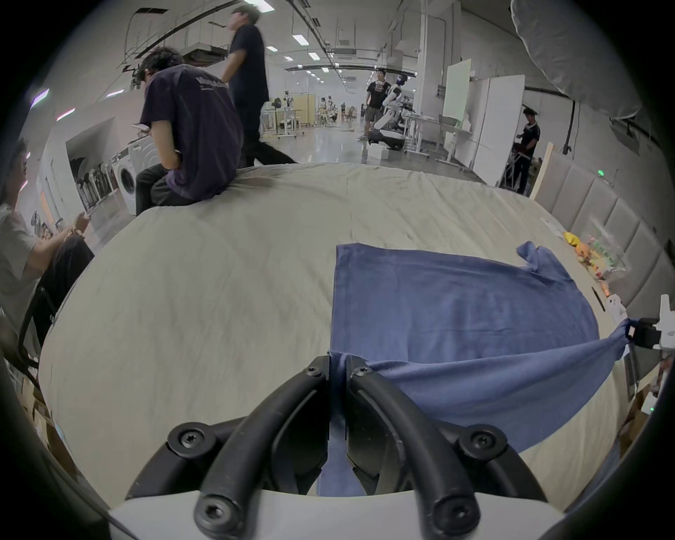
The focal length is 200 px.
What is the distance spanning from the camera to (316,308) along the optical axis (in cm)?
26.9

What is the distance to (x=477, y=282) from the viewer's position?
0.994ft

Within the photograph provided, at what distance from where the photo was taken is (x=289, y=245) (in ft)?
1.19

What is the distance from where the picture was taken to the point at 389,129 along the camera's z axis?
3106 mm

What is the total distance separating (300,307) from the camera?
0.27m

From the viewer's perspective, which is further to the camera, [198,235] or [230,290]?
[198,235]

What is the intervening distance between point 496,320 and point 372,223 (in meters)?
0.31

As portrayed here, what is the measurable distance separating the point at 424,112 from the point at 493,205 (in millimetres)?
5028

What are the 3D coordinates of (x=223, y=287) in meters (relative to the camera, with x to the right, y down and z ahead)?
(-0.185, 0.026, 0.292)

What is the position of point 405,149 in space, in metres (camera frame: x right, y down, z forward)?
(1.284, -2.311, 3.221)

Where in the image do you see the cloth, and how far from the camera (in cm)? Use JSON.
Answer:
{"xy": [456, 311], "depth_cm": 26.3}

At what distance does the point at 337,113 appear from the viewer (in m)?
4.97

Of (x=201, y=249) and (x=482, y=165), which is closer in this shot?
(x=201, y=249)

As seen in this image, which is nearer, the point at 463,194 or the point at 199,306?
the point at 199,306

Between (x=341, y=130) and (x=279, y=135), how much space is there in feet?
5.93

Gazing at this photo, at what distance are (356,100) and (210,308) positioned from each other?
6.84 m

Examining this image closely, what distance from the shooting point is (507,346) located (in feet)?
0.70

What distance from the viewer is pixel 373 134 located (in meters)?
3.07
